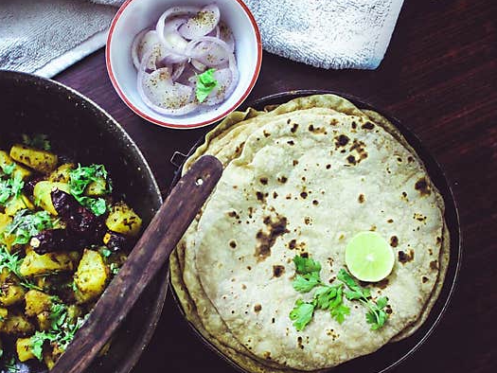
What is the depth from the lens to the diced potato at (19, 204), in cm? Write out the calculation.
Opposite edges: (4, 212), (31, 202)
True size across the line of sight ≈ 2.0 cm
Size in pixels = sqrt((31 - 4)^2 + (212 - 202)^2) = 29 px
Focal length ≈ 770 px
Depth = focal length * true size / size in pixels = 770 * 2.0 / 29 = 53.1 cm
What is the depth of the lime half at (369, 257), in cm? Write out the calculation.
Opposite edges: (369, 231), (369, 283)
True size across the line of sight ≈ 3.5 cm
Size in pixels = 283 - 231 = 52 px
Depth = focal length * true size / size in pixels = 770 * 3.5 / 52 = 51.8 cm
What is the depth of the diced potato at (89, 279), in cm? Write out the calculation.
Opposite edges: (100, 253), (80, 303)
True size across the line of sight ≈ 3.6 cm
Size in pixels = sqrt((100 - 80)^2 + (303 - 253)^2) = 54 px
Depth = focal length * true size / size in pixels = 770 * 3.6 / 54 = 51.3 cm
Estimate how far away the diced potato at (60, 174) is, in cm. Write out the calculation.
Opposite edges: (48, 180), (76, 166)
True size across the line of sight ≈ 2.3 cm
Size in pixels = sqrt((76 - 48)^2 + (180 - 166)^2) = 31 px
Depth = focal length * true size / size in pixels = 770 * 2.3 / 31 = 57.1 cm
